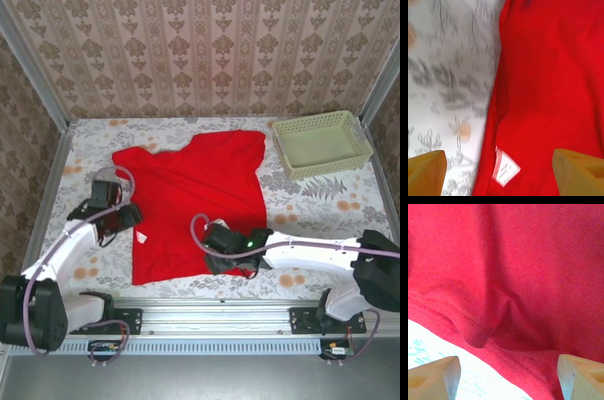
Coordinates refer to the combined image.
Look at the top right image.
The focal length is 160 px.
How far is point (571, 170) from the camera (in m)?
0.07
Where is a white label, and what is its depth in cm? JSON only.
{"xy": [505, 170], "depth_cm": 16.5}
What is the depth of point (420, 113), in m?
0.15
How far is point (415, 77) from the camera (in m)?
0.14
